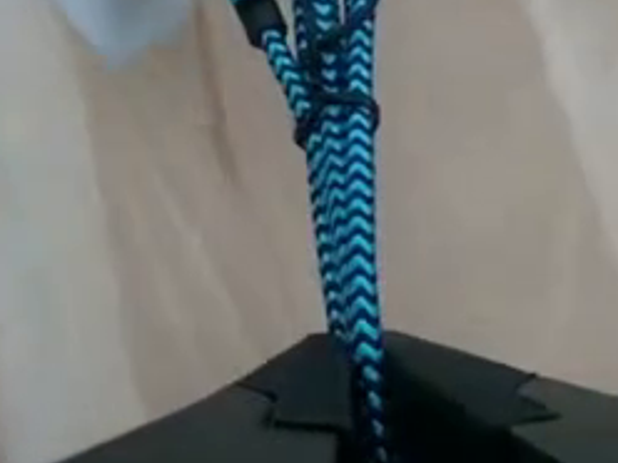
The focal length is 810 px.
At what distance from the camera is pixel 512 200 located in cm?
15.8

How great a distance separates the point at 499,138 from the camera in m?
0.162

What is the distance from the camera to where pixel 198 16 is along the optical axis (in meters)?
0.160

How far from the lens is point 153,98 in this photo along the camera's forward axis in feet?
0.506

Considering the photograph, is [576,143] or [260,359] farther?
[576,143]

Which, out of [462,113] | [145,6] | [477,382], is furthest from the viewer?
[462,113]

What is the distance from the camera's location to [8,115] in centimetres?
14.9

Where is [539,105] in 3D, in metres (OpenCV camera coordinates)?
(0.046, -0.025, 0.165)

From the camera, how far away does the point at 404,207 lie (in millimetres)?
155

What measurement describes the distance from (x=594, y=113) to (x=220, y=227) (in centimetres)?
8.0

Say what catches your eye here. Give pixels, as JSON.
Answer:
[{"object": "teal braided cable", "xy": [327, 63]}]

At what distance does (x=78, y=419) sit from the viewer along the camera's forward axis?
0.136 meters

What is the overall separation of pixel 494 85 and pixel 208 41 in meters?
0.058

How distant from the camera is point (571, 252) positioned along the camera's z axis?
157 millimetres

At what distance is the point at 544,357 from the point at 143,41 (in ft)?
0.315

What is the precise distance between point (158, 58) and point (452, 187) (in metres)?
0.063

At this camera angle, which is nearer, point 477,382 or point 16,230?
point 477,382

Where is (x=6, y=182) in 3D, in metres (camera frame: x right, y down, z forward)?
(-0.056, -0.009, 0.146)
